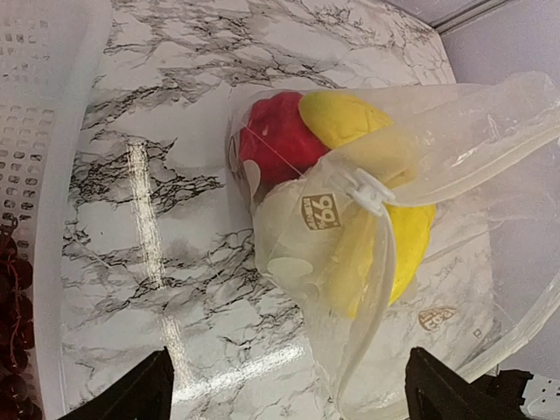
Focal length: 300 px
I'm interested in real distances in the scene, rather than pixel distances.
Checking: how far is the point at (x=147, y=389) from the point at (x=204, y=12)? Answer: 32.7 cm.
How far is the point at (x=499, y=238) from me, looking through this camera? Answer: 53.3 cm.
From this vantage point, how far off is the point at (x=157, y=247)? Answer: 22.0 cm.
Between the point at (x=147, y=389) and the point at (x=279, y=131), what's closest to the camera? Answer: The point at (x=147, y=389).
